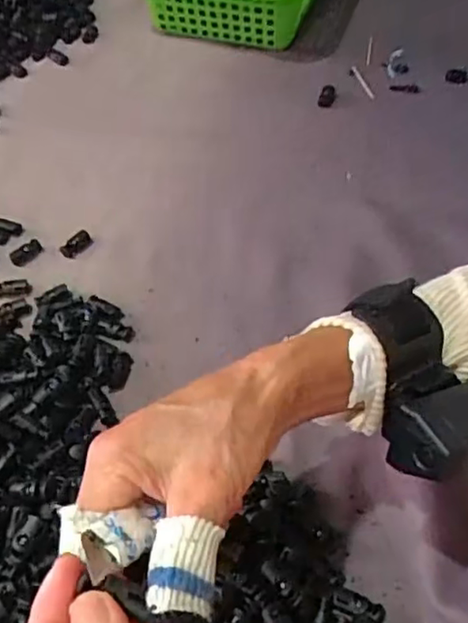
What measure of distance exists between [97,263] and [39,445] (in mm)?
181

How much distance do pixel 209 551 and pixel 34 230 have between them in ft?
1.267

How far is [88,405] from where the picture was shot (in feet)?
1.378

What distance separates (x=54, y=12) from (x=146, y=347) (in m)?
0.489

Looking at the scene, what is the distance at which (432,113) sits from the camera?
26.57 inches

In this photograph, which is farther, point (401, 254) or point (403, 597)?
point (401, 254)

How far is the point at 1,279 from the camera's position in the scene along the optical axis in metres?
0.500

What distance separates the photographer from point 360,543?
0.375 metres

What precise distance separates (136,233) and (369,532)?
30.8 centimetres

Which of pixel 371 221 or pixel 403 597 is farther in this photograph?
pixel 371 221

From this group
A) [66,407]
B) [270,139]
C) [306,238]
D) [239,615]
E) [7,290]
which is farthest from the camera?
[270,139]

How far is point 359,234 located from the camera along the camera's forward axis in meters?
0.552

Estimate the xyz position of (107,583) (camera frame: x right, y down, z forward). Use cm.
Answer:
(-4.5, 9.7, 21.4)

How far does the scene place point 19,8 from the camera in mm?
733

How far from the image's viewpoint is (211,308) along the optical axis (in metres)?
0.494

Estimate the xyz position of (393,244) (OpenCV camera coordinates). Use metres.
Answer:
(0.136, -0.057, 0.540)

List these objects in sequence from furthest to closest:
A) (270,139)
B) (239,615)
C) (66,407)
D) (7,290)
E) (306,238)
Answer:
(270,139) → (306,238) → (7,290) → (66,407) → (239,615)

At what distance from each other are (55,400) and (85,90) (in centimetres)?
39.2

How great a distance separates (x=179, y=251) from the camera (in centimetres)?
52.3

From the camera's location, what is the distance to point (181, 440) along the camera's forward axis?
0.802 ft

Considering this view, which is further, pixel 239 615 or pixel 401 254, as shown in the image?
pixel 401 254

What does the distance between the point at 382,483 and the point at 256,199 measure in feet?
0.934

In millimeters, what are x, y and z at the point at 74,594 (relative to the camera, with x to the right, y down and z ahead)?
(-56, 100, 213)
